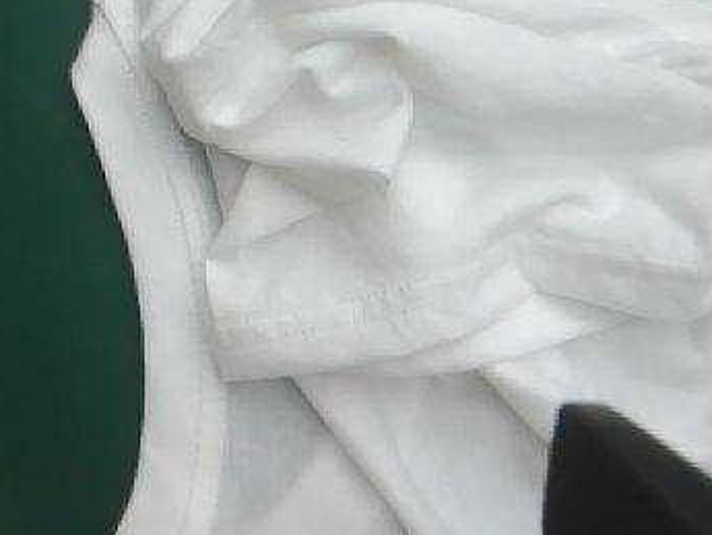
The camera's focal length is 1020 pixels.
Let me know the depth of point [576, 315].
32.9 cm

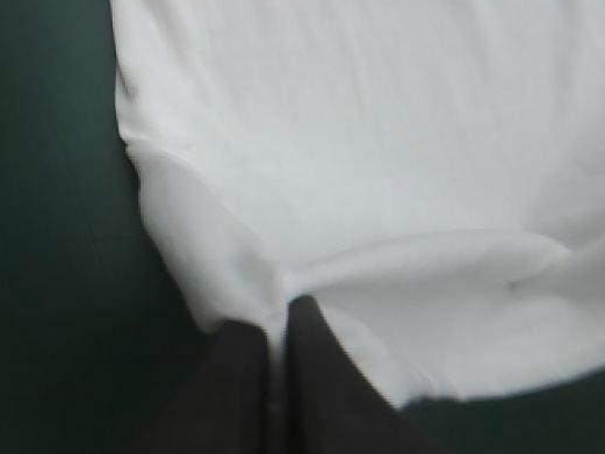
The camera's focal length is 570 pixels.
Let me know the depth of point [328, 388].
8.4 cm

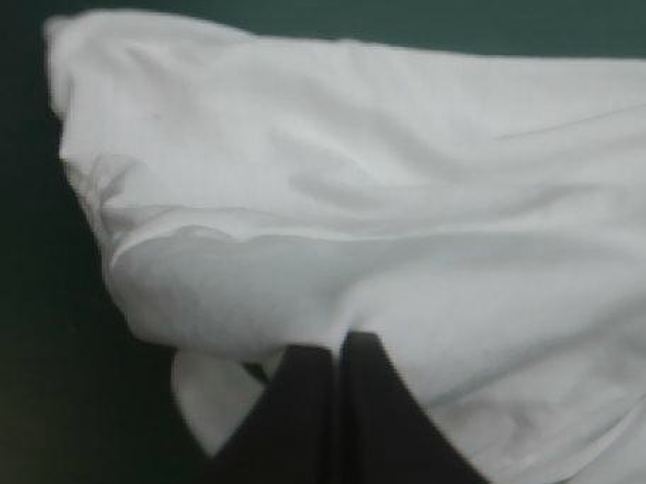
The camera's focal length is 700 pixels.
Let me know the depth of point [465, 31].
28.6 cm

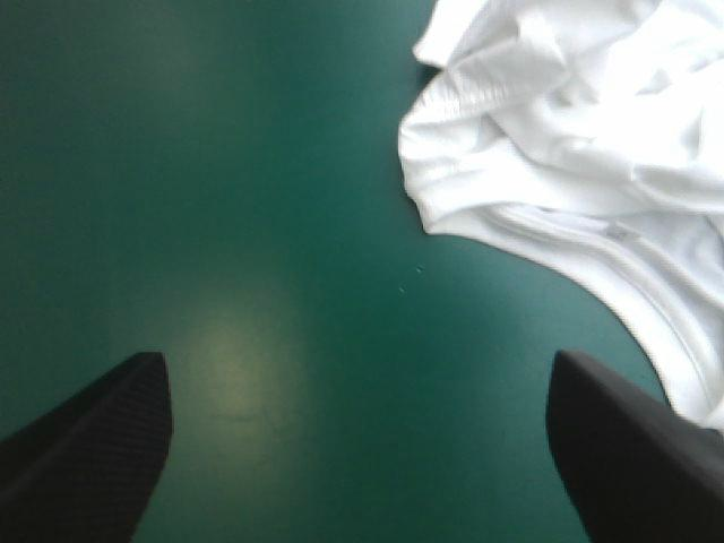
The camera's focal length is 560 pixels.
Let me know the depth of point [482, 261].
27.7 cm

